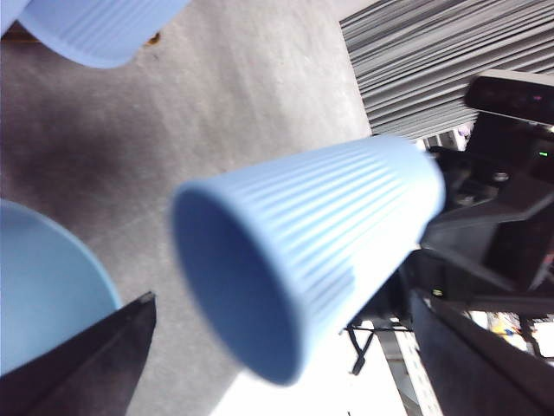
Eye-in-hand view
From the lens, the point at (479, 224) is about 0.189m away.
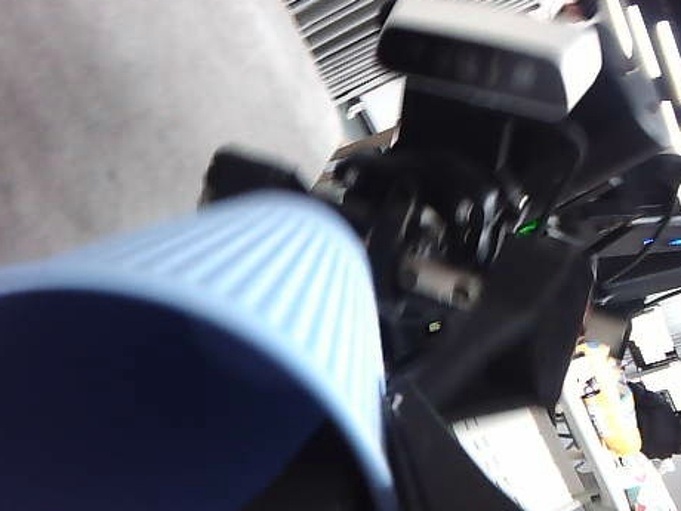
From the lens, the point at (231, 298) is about 0.095m away.
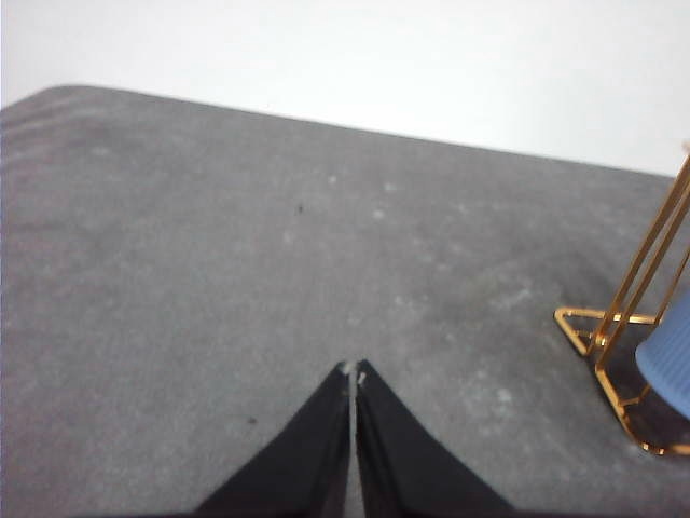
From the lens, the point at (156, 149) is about 0.549m away.
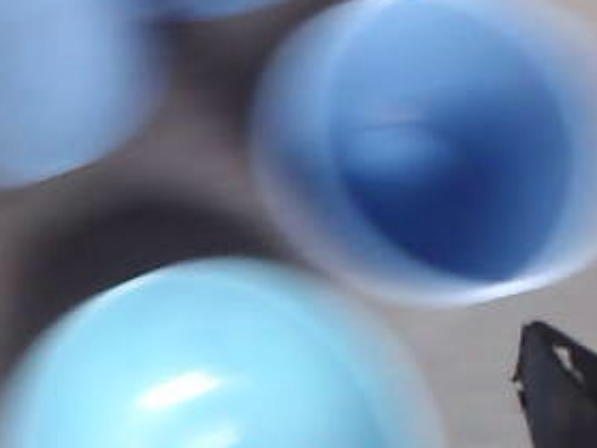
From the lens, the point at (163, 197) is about 0.355m away.
